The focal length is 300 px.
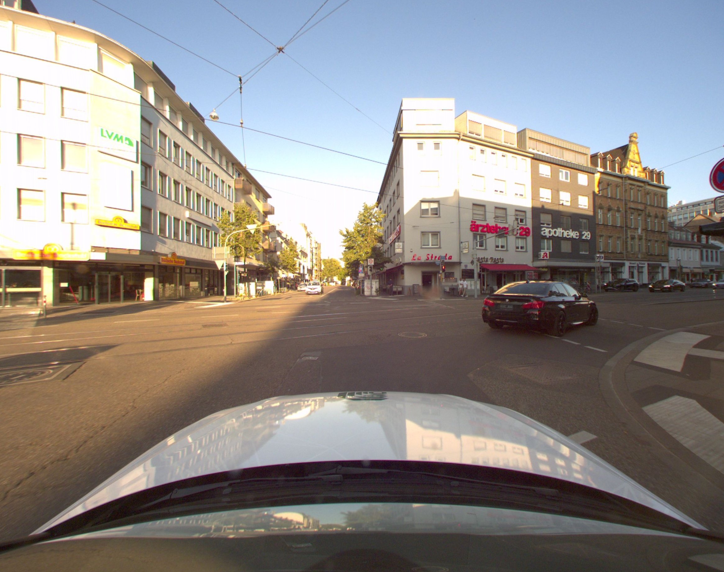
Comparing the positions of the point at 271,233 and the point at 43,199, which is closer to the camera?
the point at 43,199

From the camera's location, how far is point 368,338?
25.0ft

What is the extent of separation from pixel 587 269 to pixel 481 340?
4233cm

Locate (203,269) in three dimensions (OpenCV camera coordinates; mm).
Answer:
(-15364, -1542, 28788)

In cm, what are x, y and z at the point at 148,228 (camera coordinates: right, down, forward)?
(-1528, -409, 2115)

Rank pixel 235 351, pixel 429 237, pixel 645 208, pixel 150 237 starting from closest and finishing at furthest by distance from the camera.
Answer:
pixel 235 351, pixel 150 237, pixel 429 237, pixel 645 208

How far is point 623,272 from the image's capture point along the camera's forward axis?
44.5m

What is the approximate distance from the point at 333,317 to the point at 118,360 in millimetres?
7429

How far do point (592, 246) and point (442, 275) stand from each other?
28551mm

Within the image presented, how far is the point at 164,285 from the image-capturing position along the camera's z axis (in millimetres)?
30367

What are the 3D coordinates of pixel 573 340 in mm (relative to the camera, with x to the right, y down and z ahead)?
(5122, 1310, 7398)

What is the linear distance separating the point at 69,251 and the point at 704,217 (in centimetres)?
10673

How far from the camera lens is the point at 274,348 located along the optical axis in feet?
21.7

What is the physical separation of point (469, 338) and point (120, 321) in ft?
43.2

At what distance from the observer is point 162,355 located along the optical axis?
20.0 feet

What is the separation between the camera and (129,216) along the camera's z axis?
19.4 metres

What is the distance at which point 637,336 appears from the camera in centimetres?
785

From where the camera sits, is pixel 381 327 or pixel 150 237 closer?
pixel 381 327

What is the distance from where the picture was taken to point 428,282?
38.7 metres

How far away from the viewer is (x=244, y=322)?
35.6 ft

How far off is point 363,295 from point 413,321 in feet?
67.8

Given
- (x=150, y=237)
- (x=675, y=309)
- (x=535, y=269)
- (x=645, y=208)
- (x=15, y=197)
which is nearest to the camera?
(x=675, y=309)

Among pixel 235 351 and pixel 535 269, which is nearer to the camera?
pixel 235 351
